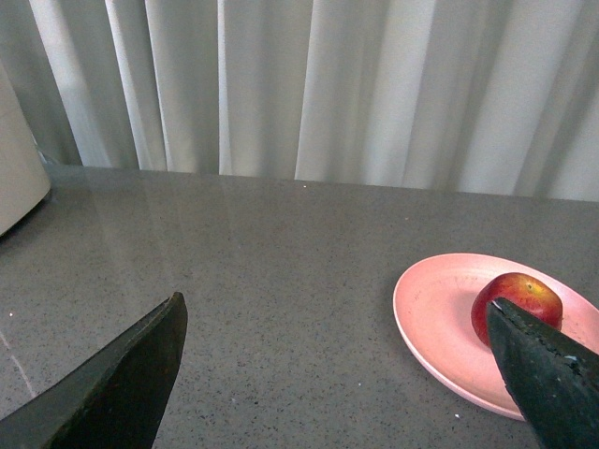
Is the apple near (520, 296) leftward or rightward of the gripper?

Right

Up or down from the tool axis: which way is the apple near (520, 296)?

Down

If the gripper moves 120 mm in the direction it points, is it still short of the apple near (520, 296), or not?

Yes

